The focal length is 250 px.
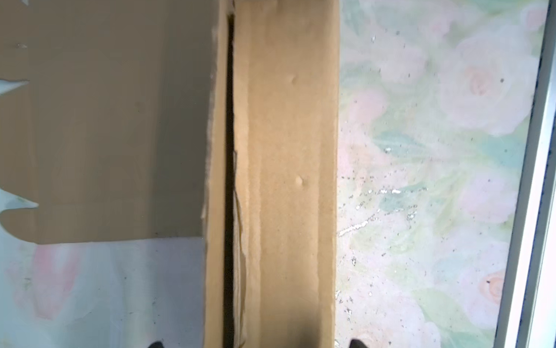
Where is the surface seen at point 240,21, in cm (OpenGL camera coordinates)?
(-1.9, 6.7, -12.8)

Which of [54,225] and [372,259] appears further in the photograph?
[54,225]

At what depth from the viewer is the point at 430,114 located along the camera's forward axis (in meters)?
0.278

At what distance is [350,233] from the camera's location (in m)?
0.270

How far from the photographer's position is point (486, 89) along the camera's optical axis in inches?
10.89

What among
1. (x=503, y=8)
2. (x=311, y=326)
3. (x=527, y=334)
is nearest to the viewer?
(x=311, y=326)

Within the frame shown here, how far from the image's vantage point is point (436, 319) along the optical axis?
25.3cm

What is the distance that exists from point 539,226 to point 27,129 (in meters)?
0.603

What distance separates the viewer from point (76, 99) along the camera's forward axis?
12.57 inches

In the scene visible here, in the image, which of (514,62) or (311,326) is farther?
(514,62)

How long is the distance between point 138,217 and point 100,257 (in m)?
0.074

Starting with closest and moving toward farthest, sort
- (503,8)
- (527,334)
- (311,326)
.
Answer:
1. (311,326)
2. (527,334)
3. (503,8)

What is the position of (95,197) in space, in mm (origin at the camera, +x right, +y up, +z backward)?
(-239, -29, -301)

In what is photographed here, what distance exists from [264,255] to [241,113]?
0.210 feet

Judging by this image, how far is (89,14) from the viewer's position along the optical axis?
0.331 m

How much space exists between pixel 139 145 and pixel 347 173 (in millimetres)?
252

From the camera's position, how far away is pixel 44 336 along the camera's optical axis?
28.7cm

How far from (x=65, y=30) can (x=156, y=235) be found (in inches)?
11.29

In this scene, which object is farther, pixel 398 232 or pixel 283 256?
pixel 398 232

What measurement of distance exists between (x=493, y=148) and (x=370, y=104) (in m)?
0.121

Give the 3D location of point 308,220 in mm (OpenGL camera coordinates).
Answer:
(13, -21, -114)

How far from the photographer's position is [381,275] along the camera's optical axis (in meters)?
0.262

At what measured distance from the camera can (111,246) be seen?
293 mm
